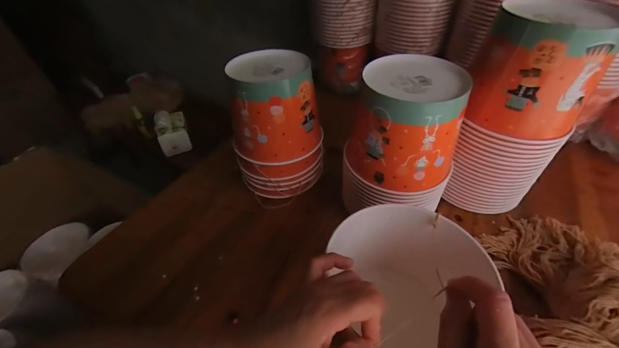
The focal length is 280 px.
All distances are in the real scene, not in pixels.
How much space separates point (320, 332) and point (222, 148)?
1.465 ft

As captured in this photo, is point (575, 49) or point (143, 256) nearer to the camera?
point (575, 49)

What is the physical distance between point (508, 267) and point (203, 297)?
17.36 inches

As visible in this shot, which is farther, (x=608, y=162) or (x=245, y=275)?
(x=608, y=162)

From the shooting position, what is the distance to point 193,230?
463 mm

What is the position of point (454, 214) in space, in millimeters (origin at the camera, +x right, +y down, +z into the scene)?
(248, 70, 472)

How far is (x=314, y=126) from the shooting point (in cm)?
46.0

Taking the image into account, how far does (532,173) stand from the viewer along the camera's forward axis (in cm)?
42.4

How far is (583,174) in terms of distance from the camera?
20.53 inches

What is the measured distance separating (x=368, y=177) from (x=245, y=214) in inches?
8.92

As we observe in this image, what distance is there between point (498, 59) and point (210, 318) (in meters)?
0.51

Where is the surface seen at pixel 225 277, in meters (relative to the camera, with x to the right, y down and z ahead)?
(-0.127, 0.155, 0.414)

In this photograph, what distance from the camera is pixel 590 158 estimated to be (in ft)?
1.85

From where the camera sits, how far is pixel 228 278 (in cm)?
41.4

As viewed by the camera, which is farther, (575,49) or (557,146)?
(557,146)

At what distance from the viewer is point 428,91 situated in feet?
1.10

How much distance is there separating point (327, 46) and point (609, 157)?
2.125 feet

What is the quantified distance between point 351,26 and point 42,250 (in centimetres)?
101.0

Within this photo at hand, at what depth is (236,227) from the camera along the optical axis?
467mm

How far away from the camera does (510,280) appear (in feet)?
1.29

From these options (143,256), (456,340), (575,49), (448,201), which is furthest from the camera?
(448,201)

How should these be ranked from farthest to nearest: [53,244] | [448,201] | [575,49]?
[53,244]
[448,201]
[575,49]

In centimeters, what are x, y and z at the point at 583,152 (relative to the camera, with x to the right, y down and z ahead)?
(57.5, -4.5, 57.8)
